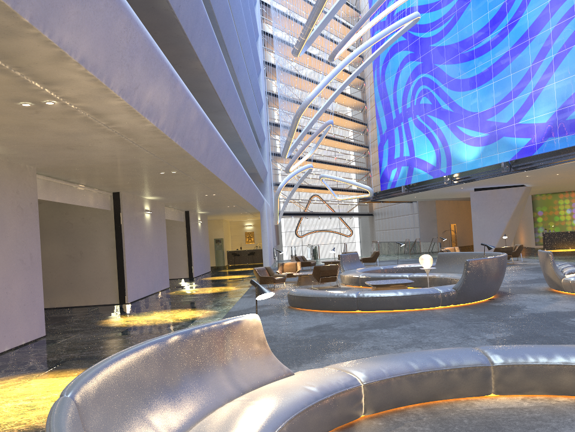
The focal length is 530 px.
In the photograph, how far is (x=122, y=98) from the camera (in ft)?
20.9

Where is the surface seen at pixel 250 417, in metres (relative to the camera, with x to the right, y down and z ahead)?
(-0.26, 1.42, 3.67)

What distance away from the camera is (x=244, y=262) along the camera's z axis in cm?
3934

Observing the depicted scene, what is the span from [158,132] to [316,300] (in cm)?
534

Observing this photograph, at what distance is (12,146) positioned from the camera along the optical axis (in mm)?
8621

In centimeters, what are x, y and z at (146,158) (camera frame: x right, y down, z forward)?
(-285, -115, 1068)

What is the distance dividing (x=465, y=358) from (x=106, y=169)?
903cm

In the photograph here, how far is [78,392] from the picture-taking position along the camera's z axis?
2.59m

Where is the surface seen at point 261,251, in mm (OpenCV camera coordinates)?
(-1937, 2653, 39363)

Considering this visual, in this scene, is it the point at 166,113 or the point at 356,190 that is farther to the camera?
the point at 356,190

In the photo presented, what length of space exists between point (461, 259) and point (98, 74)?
11879mm

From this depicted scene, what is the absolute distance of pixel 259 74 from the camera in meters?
40.0

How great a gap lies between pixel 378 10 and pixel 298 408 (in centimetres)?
4144

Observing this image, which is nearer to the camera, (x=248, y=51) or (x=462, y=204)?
(x=248, y=51)

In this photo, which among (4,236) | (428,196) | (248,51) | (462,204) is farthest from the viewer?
(462,204)

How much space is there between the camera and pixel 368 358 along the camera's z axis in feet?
17.1

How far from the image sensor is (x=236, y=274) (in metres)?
27.2

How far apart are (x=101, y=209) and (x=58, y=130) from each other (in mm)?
8886

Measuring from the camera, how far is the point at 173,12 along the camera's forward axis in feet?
32.9

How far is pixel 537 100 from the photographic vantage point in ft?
84.9

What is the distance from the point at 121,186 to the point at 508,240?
25890mm

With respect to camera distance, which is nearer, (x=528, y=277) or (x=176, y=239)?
(x=528, y=277)

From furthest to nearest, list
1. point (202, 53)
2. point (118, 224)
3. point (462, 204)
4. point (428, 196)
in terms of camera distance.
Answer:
point (462, 204) → point (428, 196) → point (118, 224) → point (202, 53)
